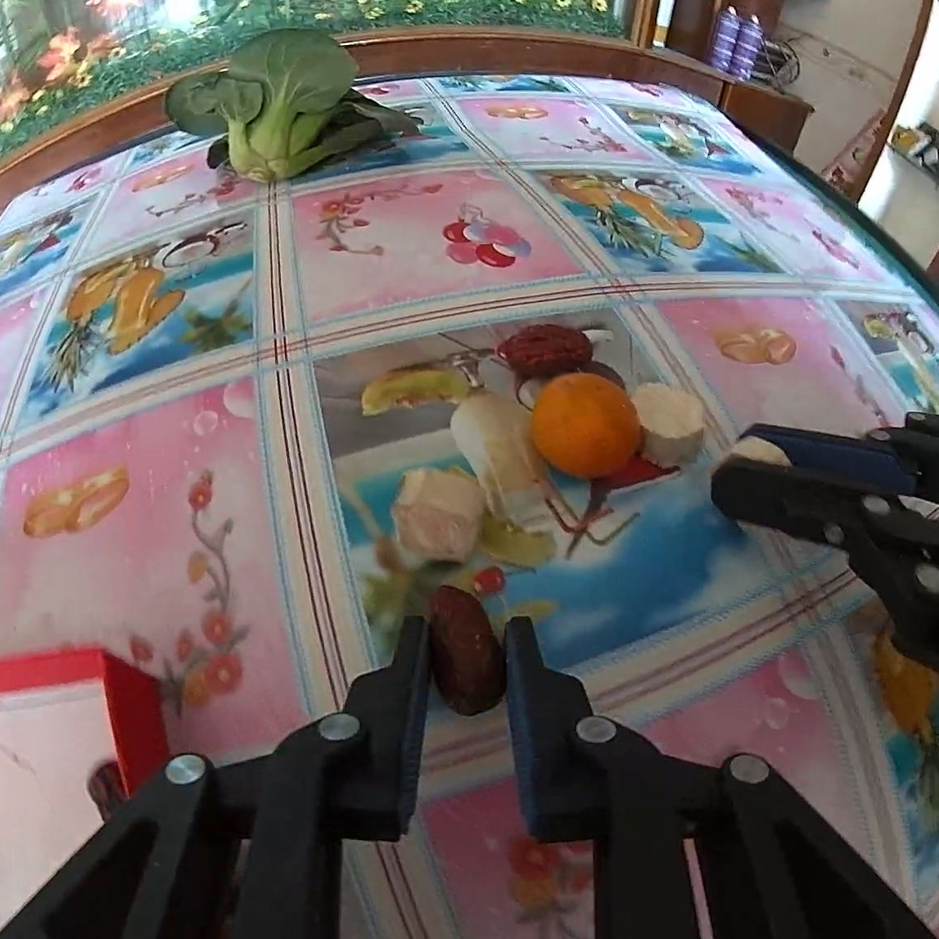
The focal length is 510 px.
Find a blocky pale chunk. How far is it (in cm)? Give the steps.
Position in the image: (437, 512)
Opposite edges: (391, 512), (483, 517)
Apparent size = √((483 - 391)² + (517 - 512)²) = 92 px
True size ≈ 2.4 cm
Depth = focal length · true size / apparent size = 510 · 2.4 / 92 = 13.3 cm
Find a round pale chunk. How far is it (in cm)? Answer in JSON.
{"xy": [670, 422], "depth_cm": 14.6}
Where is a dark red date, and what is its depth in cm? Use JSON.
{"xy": [463, 661], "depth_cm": 11.2}
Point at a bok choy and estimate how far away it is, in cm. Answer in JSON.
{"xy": [275, 116], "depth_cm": 21.2}
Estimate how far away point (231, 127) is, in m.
0.210
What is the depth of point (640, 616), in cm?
13.2
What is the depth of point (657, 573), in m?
0.139
